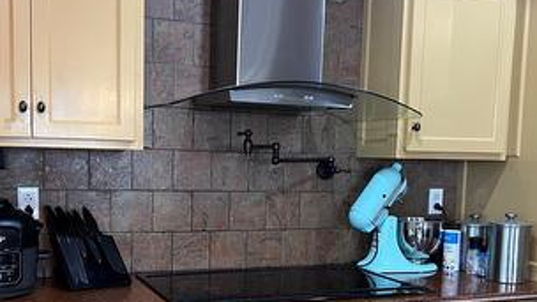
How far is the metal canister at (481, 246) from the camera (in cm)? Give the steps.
Opposite edges: (479, 217), (477, 277)
Physical size ≈ 24.4 cm
Apparent size = √((479 - 477)² + (277 - 217)²) = 60 px
Focal length ≈ 670 px
Depth = focal length × physical size / apparent size = 670 × 24.4 / 60 = 272.5 cm
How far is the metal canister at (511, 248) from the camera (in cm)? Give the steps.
Opposite edges: (514, 213), (513, 285)
Physical size ≈ 27.6 cm
Apparent size = √((514 - 513)² + (285 - 213)²) = 72 px
Depth = focal length × physical size / apparent size = 670 × 27.6 / 72 = 256.8 cm
